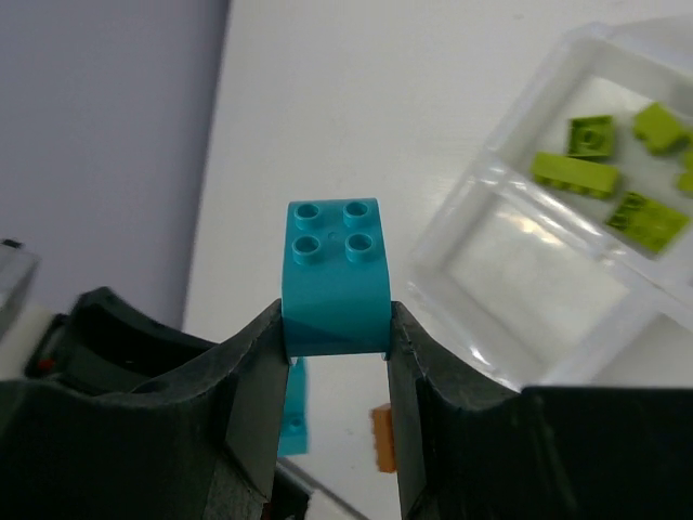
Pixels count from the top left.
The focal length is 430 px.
If I put my fingers on the left side of the lime bricks, from the camera's view, are they between the lime bricks and the single glossy teal brick seen at (x=334, y=260)? yes
Would light from a torch held at the lime bricks have to travel right or left across the picture to reach the single glossy teal brick seen at (x=334, y=260)? left
If the robot collected items in top-down order as shown in the photo, which of the single glossy teal brick seen at (x=334, y=260) or the lime bricks would be collected later? the single glossy teal brick
Suppose you skip the lime bricks except when it is nearer the camera than the single glossy teal brick seen at (x=334, y=260). Do you skip the lime bricks? yes
Considering only the single glossy teal brick seen at (x=334, y=260) and the lime bricks, is the single glossy teal brick seen at (x=334, y=260) in the foreground or the background? the foreground
